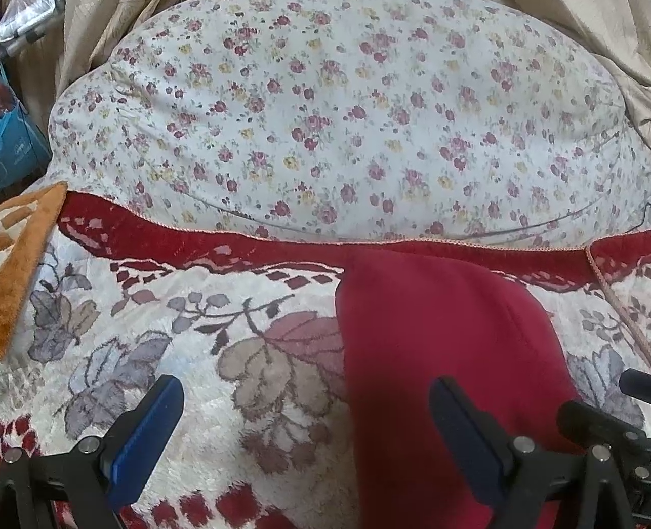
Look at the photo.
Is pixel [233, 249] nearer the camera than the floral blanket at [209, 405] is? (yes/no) No.
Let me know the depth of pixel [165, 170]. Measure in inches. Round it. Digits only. 20
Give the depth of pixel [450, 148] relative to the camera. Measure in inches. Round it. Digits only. 19
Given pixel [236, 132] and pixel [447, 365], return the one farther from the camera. pixel [236, 132]
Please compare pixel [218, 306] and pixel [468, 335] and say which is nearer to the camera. pixel [468, 335]
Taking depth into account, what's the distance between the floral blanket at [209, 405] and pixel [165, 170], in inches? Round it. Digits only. 18
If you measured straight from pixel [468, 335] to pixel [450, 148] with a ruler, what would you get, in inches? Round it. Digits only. 16
